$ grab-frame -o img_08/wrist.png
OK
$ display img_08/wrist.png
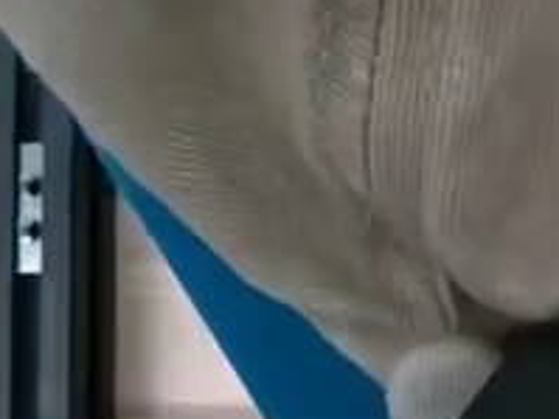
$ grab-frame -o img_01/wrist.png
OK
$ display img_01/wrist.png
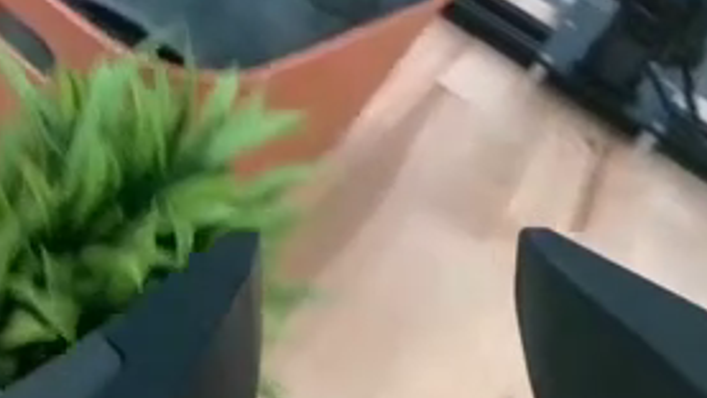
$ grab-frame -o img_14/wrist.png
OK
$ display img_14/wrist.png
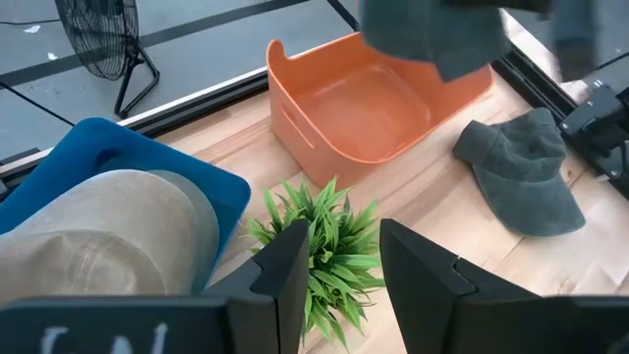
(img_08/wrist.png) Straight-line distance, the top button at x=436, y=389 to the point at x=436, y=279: 1.2 cm.
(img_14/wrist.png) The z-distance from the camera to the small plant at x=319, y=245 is 25.2 cm.
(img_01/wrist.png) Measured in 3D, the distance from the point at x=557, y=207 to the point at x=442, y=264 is 14.0 cm.
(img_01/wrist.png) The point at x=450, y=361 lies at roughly 43.4 cm from the camera.
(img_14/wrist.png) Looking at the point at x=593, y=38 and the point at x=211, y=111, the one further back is the point at x=211, y=111.
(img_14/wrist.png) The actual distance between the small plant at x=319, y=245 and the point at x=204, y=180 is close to 17.0 cm.
